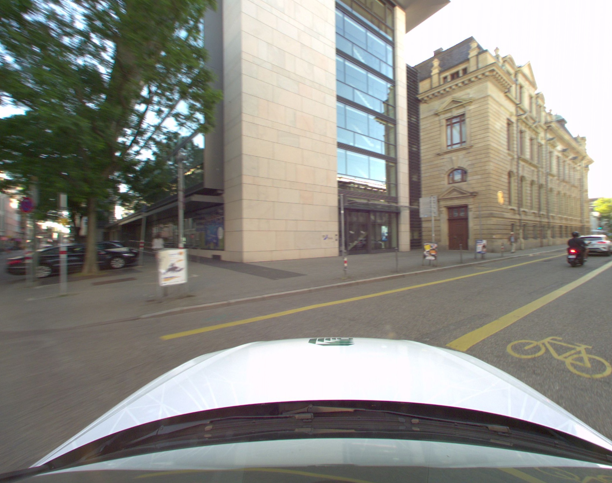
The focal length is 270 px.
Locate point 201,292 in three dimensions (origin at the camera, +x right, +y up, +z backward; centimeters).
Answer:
(-279, -137, -763)

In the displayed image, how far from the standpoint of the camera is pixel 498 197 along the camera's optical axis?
2197 cm

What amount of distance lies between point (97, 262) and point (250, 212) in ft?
23.1

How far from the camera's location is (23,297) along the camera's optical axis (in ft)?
27.9

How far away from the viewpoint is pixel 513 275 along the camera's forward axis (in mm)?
9661

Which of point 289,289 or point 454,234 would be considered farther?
point 454,234

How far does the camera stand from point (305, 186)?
17085mm

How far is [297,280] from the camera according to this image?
923 centimetres

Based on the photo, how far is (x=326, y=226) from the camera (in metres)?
18.1

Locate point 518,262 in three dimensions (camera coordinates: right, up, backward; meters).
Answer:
(12.19, -1.19, -14.76)

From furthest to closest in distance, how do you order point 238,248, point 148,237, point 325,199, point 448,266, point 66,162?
point 148,237
point 325,199
point 238,248
point 448,266
point 66,162

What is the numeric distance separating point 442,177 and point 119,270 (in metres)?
25.2

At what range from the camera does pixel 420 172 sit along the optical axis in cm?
2584

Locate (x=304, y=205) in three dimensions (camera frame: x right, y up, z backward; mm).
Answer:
(-77, 2245, -17042)

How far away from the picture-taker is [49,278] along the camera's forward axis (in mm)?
12462

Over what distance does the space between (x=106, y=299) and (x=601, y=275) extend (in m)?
16.0

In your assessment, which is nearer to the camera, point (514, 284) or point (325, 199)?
point (514, 284)

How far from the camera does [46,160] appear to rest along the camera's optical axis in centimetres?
1122

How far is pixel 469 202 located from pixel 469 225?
81.3 inches

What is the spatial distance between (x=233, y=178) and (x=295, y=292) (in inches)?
385

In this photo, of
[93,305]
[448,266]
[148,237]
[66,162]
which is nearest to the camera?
[93,305]

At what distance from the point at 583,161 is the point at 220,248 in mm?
60468

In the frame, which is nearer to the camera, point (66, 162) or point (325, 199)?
point (66, 162)
